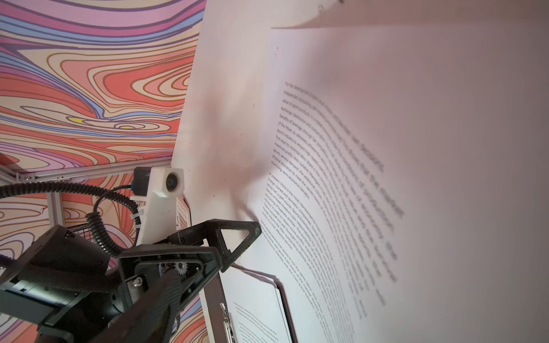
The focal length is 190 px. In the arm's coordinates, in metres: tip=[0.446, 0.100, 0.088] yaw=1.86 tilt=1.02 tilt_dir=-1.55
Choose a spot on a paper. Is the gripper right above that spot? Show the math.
Paper: pixel (399, 189)
Spot straight below the gripper: (350, 235)
Error right in the image ≈ 0.024 m
Error up in the image ≈ 0.039 m
Image right, in the arm's axes = (cos(yaw), sin(yaw)) = (cos(1.86), sin(1.86)) = (-0.285, 0.958)
Image up, in the arm's axes = (-sin(yaw), cos(yaw)) = (-0.958, -0.285)
Move = error right * image right + error up * image up = 0.024 * (-0.285, 0.958) + 0.039 * (-0.958, -0.285) = (-0.044, 0.012) m
Target = tip + move = (0.446, 0.100) + (-0.044, 0.012) = (0.402, 0.112) m
Distance to move = sqrt((-0.044)^2 + 0.012^2) = 0.046 m
Lined up (within 0.02 m)? 0.046 >= 0.02, so no
